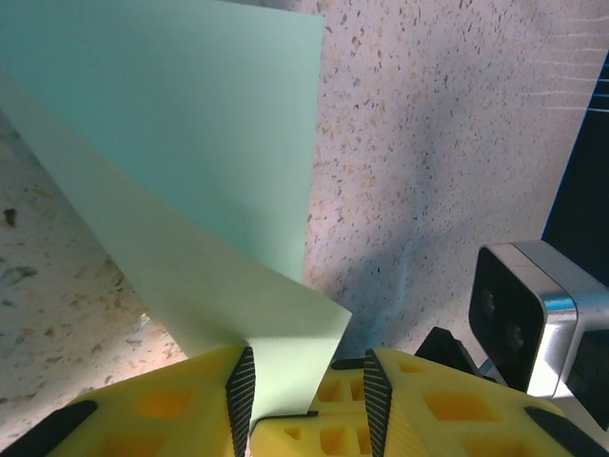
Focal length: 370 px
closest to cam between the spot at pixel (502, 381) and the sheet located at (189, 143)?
The sheet located at (189, 143).

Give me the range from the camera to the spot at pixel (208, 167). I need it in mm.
98mm or so.

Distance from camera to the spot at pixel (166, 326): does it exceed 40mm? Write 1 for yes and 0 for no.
1

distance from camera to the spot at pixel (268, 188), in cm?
About 11.6cm from the camera.

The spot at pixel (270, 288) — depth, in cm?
Roughly 9.0cm.

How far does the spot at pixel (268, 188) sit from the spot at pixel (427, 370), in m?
Around 0.069m.

